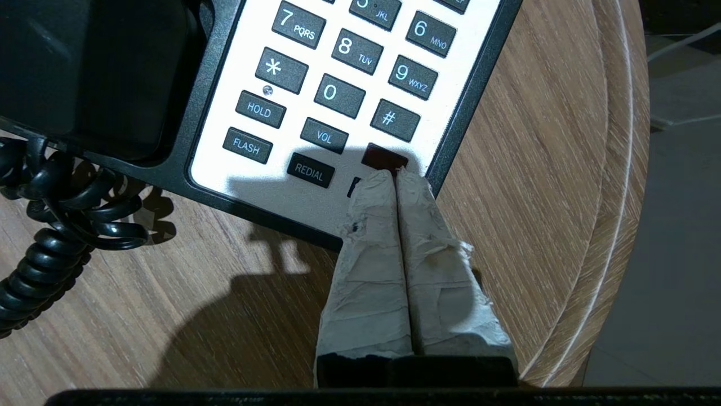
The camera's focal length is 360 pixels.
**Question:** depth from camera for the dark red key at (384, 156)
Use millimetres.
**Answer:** 123 millimetres.

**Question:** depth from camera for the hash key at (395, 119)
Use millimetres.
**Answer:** 121 millimetres.

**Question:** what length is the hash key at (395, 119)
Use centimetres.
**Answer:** 1.5 centimetres.

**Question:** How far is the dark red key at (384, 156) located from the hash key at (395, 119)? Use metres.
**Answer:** 0.013 metres.

